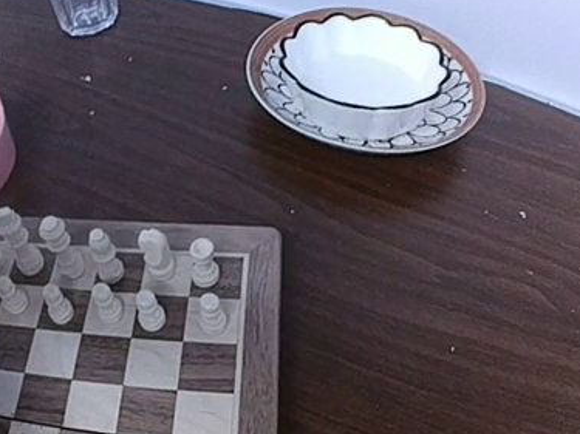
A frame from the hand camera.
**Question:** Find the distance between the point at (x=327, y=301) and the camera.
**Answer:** Roughly 33.6 centimeters.

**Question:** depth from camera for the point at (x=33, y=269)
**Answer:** Around 30.6 centimeters.

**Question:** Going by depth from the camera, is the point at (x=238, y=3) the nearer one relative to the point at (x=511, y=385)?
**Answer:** No

